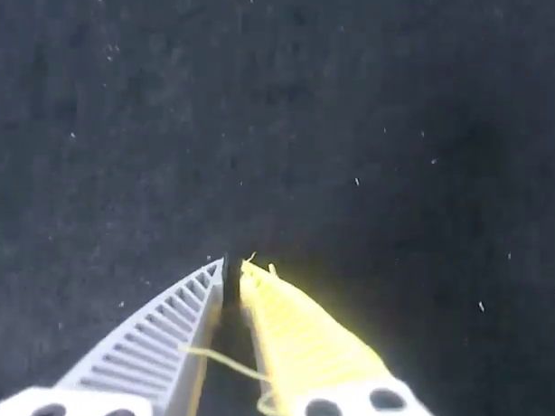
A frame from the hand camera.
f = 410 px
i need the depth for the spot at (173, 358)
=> approximately 8.7 cm
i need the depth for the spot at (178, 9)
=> approximately 14.9 cm
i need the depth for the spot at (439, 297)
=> approximately 14.2 cm
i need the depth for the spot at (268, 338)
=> approximately 9.4 cm
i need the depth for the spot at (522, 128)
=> approximately 15.1 cm
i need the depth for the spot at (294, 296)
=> approximately 10.8 cm
